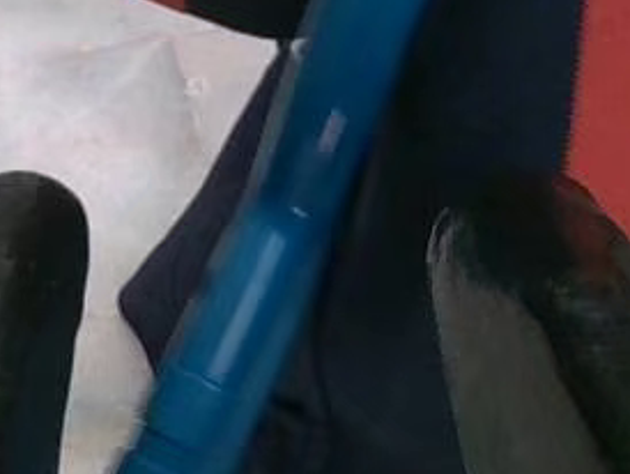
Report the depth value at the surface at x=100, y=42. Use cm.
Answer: 85.7
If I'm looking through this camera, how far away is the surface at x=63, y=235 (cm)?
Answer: 9.8
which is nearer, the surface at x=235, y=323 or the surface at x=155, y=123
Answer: surface at x=235, y=323
